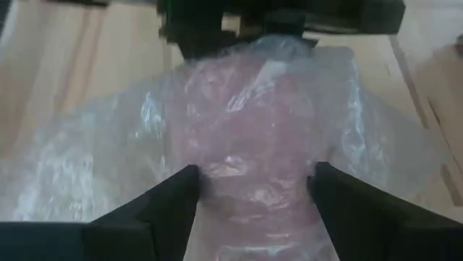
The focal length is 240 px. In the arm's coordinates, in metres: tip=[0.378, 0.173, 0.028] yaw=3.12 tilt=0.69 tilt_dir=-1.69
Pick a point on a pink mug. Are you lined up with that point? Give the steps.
Pink mug: at (249, 134)
Going straight down, the gripper lands at: (254, 171)
Gap right in the image ≈ -0.004 m
Gap up in the image ≈ 0.014 m
Image right, in the arm's axes = (cos(yaw), sin(yaw)) = (cos(3.12), sin(3.12)) = (-1.000, 0.022)
Image up, in the arm's axes = (-sin(yaw), cos(yaw)) = (-0.022, -1.000)
Move = gap right × image right + gap up × image up = -0.004 × (-1.000, 0.022) + 0.014 × (-0.022, -1.000) = (0.004, -0.014) m
New position = tip + move = (0.378, 0.173) + (0.004, -0.014) = (0.382, 0.159) m
Distance to move = √(0.004² + (-0.014)²) = 0.015 m
Lined up (within 0.02 m)? 0.015 < 0.02, so yes
